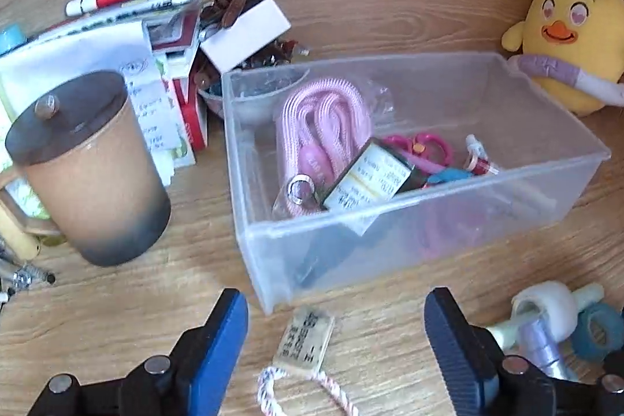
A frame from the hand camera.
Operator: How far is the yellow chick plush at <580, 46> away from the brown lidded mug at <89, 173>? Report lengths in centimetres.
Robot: 45.3 cm
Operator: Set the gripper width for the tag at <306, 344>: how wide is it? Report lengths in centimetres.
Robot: 2.4 cm
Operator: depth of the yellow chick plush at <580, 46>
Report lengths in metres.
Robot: 0.292 m
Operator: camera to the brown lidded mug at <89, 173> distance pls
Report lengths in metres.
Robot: 0.163 m
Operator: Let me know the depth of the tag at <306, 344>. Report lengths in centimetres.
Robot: 17.8 cm
